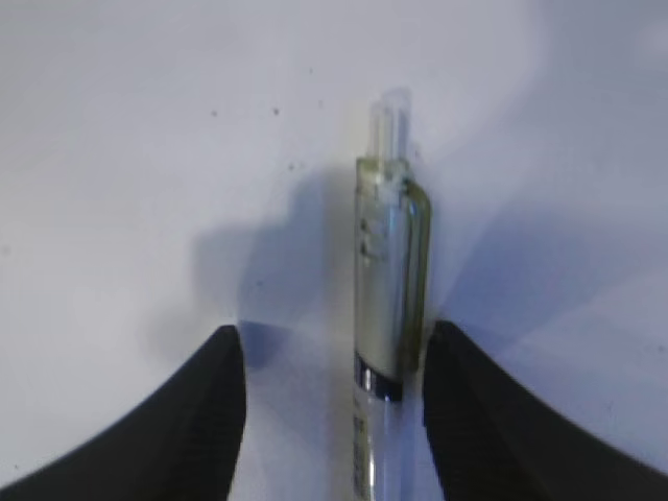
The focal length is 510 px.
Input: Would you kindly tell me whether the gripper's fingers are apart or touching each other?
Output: Apart
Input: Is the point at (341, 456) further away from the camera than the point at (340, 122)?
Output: Yes
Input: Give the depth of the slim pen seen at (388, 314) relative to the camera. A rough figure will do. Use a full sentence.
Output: In this image, the depth of the slim pen seen at (388, 314) is roughly 11 centimeters.
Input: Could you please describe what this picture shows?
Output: A clear, translucent pen with a clip and a dark band is seen between two gripper fingers, against a pale, speckled surface.
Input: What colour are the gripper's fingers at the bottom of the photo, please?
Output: The gripper's fingers are black.
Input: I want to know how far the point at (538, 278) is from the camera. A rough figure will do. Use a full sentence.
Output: From the lens, the point at (538, 278) is about 11 centimeters away.
